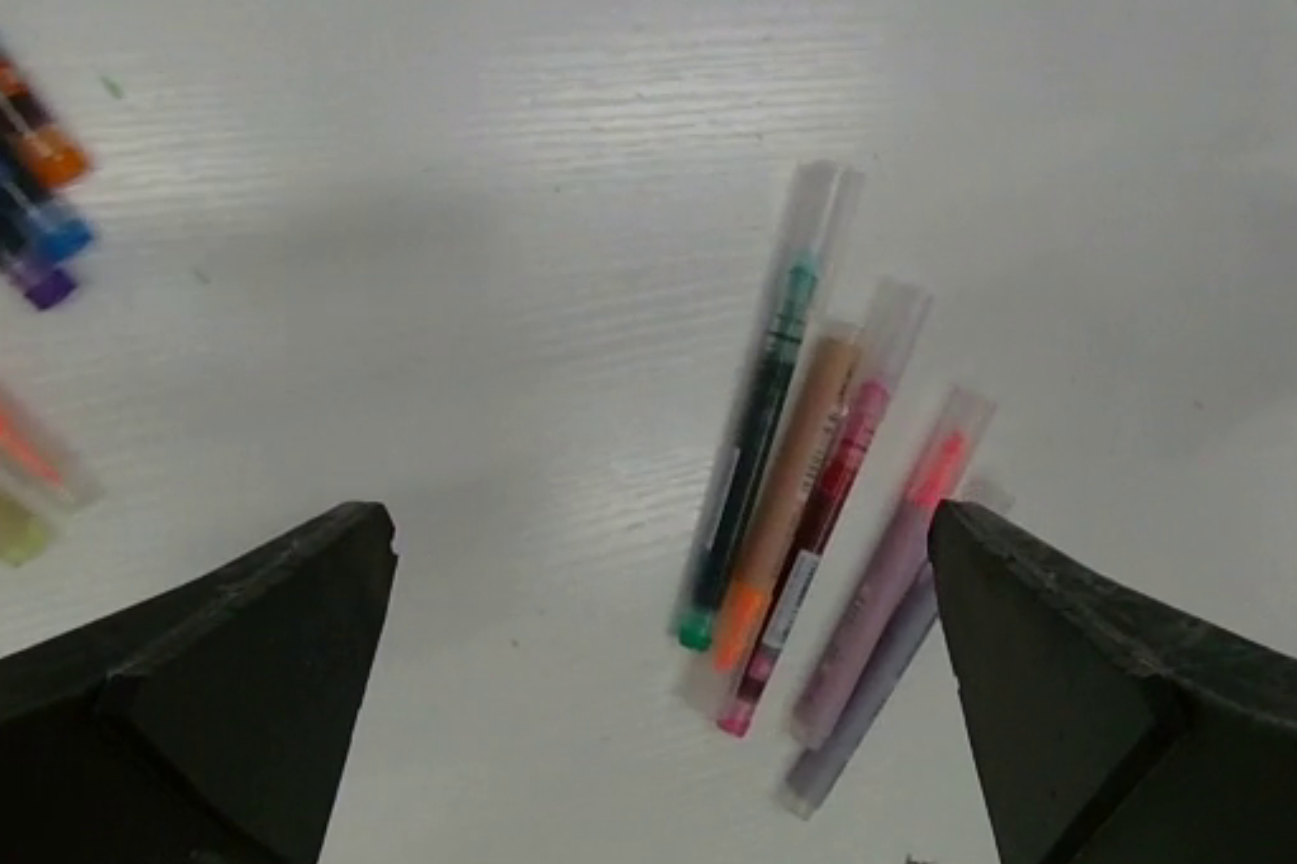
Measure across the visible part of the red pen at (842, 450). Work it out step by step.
Real size ≈ 14.3 cm
Endpoints: (729, 733), (909, 284)
Size in pixels = √((909 − 729)² + (733 − 284)²) = 484 px
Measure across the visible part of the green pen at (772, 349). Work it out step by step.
Real size ≈ 14.0 cm
Endpoints: (678, 634), (834, 165)
Size in pixels = √((834 − 678)² + (634 − 165)²) = 494 px
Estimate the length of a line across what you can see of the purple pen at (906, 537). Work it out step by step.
Real size ≈ 12.1 cm
Endpoints: (806, 745), (976, 394)
Size in pixels = √((976 − 806)² + (745 − 394)²) = 390 px
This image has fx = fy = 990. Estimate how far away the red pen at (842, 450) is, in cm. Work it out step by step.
Distance = focal length × real size ÷ size in pixels = 990 × 14.3 ÷ 484 = 29.2 cm
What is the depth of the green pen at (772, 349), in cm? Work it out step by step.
Distance = focal length × real size ÷ size in pixels = 990 × 14.0 ÷ 494 = 28.1 cm
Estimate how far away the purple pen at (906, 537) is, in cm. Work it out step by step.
Distance = focal length × real size ÷ size in pixels = 990 × 12.1 ÷ 390 = 30.7 cm
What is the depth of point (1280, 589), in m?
0.376
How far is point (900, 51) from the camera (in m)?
0.280
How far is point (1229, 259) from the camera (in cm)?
33.9
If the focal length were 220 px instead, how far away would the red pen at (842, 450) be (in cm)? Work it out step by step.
Distance = focal length × real size ÷ size in pixels = 220 × 14.3 ÷ 484 = 6.5 cm
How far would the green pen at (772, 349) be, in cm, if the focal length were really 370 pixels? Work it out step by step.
Distance = focal length × real size ÷ size in pixels = 370 × 14.0 ÷ 494 = 10.5 cm
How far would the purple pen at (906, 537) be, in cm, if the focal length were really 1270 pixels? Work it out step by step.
Distance = focal length × real size ÷ size in pixels = 1270 × 12.1 ÷ 390 = 39.4 cm
